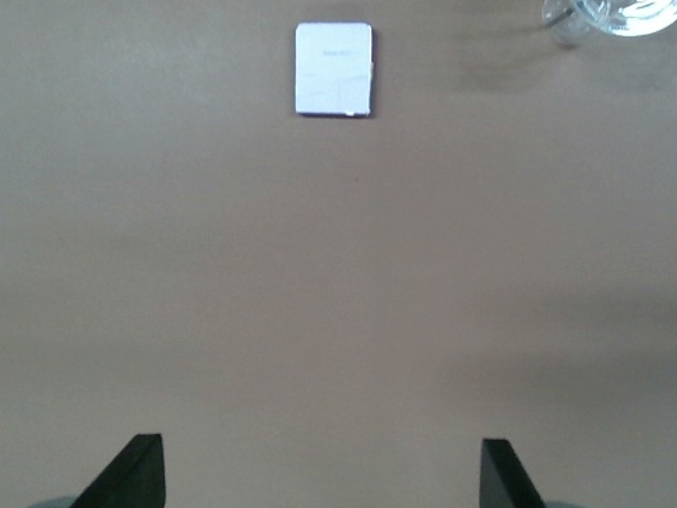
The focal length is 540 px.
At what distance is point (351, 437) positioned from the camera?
2.014ft

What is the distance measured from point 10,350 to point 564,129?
662mm

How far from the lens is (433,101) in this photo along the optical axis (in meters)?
0.535

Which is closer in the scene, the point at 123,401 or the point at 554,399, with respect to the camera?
the point at 554,399

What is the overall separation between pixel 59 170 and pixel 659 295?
2.135 ft

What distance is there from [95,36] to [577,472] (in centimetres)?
69.8

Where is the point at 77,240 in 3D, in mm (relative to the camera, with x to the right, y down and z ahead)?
(-288, -15, 608)

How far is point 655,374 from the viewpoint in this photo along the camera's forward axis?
0.558 m

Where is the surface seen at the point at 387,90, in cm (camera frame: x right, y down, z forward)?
(4.9, -16.4, 53.9)

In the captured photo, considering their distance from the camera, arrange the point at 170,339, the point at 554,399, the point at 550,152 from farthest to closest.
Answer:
the point at 170,339
the point at 554,399
the point at 550,152

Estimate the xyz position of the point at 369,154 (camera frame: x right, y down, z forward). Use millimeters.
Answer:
(32, -102, 553)

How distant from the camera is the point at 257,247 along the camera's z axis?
585 millimetres

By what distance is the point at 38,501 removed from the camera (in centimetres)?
67.9

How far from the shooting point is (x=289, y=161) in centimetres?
56.4

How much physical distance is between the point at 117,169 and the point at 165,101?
0.091m

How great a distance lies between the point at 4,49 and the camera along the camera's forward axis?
1.893 ft

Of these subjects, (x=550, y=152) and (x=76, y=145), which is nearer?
(x=550, y=152)

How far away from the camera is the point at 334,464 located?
0.623 m

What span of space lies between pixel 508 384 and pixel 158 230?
416 mm

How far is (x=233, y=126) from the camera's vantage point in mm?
564

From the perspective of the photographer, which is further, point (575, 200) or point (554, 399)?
point (554, 399)

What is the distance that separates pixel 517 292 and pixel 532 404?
0.421ft

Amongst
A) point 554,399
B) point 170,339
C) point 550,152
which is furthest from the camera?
point 170,339
